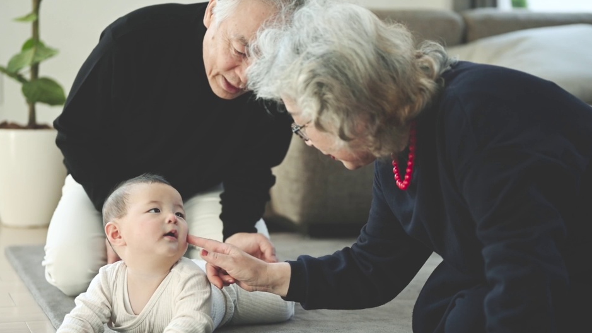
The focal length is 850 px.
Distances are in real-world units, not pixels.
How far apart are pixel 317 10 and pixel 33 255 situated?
70.0 inches

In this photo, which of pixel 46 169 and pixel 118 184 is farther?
pixel 46 169

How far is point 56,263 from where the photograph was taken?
2.09 metres

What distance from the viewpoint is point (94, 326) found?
1.64 meters

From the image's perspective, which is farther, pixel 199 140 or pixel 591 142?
pixel 199 140

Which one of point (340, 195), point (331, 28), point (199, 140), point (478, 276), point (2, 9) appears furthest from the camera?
point (2, 9)

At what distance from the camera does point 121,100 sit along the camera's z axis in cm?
199

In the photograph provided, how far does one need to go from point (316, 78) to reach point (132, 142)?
38.4 inches

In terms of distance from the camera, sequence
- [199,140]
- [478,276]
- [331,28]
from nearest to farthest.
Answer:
[331,28]
[478,276]
[199,140]

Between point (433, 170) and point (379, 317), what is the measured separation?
695mm

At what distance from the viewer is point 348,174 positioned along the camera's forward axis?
120 inches

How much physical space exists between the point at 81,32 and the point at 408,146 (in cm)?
300

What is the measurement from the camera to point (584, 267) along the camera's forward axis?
1424mm

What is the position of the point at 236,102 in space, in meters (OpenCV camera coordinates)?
(-0.14, -0.15, 2.03)

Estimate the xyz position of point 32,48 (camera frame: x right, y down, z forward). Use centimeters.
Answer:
(-103, -46, 333)

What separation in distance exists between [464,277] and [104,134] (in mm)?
966

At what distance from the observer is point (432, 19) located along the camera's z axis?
147 inches

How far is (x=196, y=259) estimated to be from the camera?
195 centimetres

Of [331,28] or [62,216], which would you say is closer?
[331,28]

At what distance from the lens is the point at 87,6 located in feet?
13.2

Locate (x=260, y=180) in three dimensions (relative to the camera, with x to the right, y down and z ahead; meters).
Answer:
(-0.09, 0.04, 2.13)

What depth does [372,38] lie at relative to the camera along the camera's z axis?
1.19 m

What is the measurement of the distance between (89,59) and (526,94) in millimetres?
1145
